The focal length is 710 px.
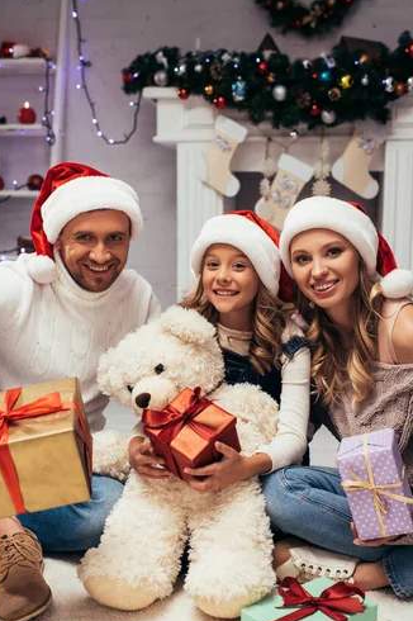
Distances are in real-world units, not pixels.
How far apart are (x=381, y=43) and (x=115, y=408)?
2179 mm

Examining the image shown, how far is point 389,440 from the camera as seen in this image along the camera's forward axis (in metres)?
1.44

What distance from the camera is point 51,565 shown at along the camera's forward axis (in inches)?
69.4

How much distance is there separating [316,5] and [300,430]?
105 inches

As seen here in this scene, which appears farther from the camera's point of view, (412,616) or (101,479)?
(101,479)

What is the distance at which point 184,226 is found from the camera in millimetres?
3610

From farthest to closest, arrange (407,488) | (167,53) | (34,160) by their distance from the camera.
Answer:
(34,160) > (167,53) > (407,488)

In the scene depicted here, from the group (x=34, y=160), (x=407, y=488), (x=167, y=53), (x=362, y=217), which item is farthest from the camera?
(x=34, y=160)

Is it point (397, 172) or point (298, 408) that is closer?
point (298, 408)

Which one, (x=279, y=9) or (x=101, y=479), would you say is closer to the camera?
(x=101, y=479)

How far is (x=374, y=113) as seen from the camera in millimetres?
3282

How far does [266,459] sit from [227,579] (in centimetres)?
30

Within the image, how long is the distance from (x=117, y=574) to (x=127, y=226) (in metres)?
0.93

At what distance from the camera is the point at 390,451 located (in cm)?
141

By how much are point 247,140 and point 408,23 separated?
1.07 m

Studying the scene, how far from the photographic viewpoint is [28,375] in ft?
6.17

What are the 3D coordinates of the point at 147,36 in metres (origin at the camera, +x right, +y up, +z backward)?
(-0.32, 1.48, -3.88)

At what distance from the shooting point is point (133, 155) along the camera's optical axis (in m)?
3.98

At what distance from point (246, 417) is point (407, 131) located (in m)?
2.18

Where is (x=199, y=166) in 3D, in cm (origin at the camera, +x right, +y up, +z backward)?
(-3, 71, -354)

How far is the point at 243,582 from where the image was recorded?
1.43 m

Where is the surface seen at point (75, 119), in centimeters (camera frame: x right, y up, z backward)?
(-73, 106, -398)

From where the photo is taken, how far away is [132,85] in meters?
3.46
